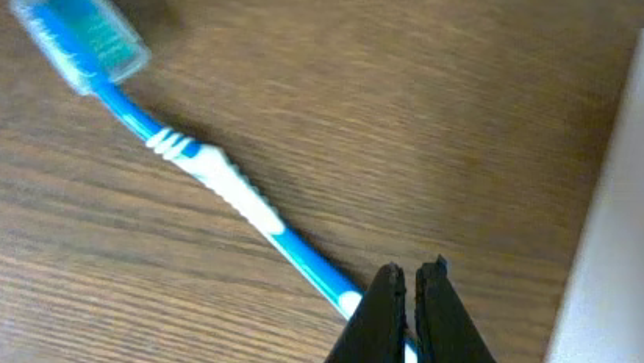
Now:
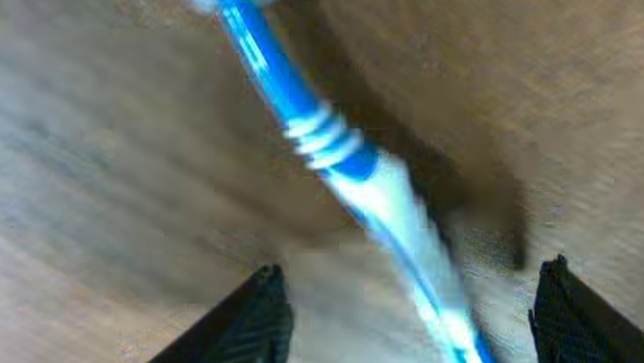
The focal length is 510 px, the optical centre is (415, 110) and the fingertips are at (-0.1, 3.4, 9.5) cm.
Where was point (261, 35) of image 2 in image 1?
[121, 100]
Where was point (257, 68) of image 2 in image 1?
[123, 118]
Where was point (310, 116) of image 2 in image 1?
[159, 134]
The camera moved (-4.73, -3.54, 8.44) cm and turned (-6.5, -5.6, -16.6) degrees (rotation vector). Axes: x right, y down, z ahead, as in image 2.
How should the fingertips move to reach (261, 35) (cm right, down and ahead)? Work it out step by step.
Match in image 1: (121, 100)
Lens distortion: small
Without the rotation = (121, 100) rotated by (6.5, 5.6, 16.6) degrees = (202, -30)
Parallax in y = -30 - 35 = -65 px
Pixels from centre = -30 - 110 = -140 px
Depth = (focal length · move down - pixels from centre · move ahead) / parallax = (510 · (-3.54) - (-140) · 8.44) / (-65) = (-1805.4 - (-1181.6)) / (-65) = -623.8 / (-65) = 9.6 cm
Right of the camera = (x - centre x) · depth / focal length = (261 - 415) · 9.6 / 510 = -2.9 cm
Down from the camera = (y - centre y) · depth / focal length = (35 - 110) · 9.6 / 510 = -1.4 cm
From the fingertips = (right, down, depth) - fingertips = (-2.9, -1.4, 9.6) - (-0.1, 3.4, 9.5) = (-2.8, -4.8, 0.1) cm
Between the fingers? no
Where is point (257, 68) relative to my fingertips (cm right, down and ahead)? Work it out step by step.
Match in image 1: (123, 118)
Lens distortion: small
Without the rotation = (123, 118) rotated by (6.5, 5.6, 16.6) degrees = (199, -12)
Parallax in y = -12 - 68 = -80 px
Pixels from centre = -12 - 110 = -122 px
Depth = (focal length · move down - pixels from centre · move ahead) / parallax = (510 · (-3.54) - (-122) · 8.44) / (-80) = (-1805.4 - (-1029.68)) / (-80) = -775.72 / (-80) = 9.7 cm
Right of the camera = (x - centre x) · depth / focal length = (257 - 415) · 9.7 / 510 = -3.0 cm
Down from the camera = (y - centre y) · depth / focal length = (68 - 110) · 9.7 / 510 = -0.8 cm
From the fingertips = (right, down, depth) - fingertips = (-3.0, -0.8, 9.7) - (-0.1, 3.4, 9.5) = (-2.9, -4.2, 0.2) cm
Between the fingers? no
